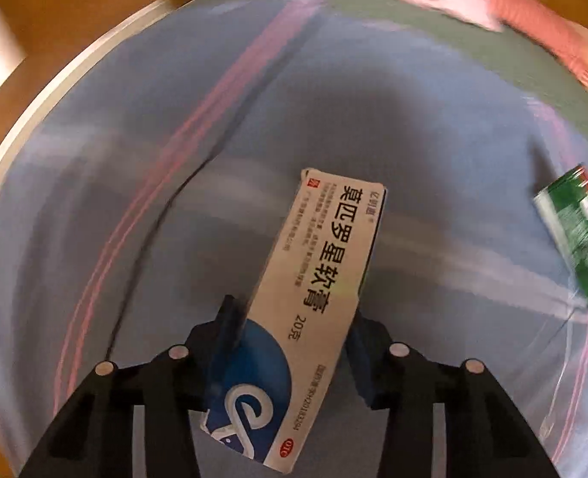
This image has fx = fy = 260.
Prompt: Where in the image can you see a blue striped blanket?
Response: (164, 170)

